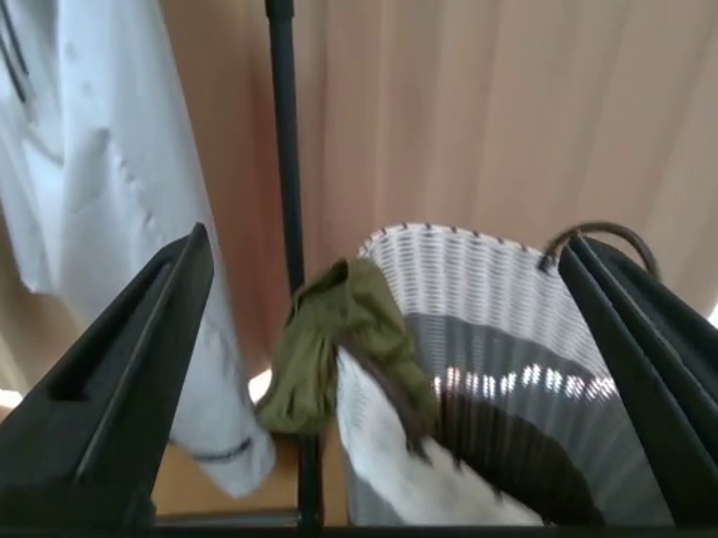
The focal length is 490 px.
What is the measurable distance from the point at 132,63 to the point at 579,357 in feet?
1.97

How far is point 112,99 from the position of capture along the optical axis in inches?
14.21

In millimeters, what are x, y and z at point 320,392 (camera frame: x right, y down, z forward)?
(-41, 131, 514)

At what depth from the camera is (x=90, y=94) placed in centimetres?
35.5

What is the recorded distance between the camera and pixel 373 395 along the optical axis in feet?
1.49

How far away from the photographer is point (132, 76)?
0.36 metres

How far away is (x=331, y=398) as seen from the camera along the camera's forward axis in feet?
1.70

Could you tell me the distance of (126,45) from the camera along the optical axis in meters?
0.35

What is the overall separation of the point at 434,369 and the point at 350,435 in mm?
318

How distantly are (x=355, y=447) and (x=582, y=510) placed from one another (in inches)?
14.99

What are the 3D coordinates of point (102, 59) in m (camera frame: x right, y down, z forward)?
(-0.186, -0.152, 0.346)

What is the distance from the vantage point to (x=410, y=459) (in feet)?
1.41

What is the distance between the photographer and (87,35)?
1.106 feet

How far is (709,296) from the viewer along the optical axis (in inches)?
34.04

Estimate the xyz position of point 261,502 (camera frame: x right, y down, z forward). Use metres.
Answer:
(-0.155, 0.370, 0.760)
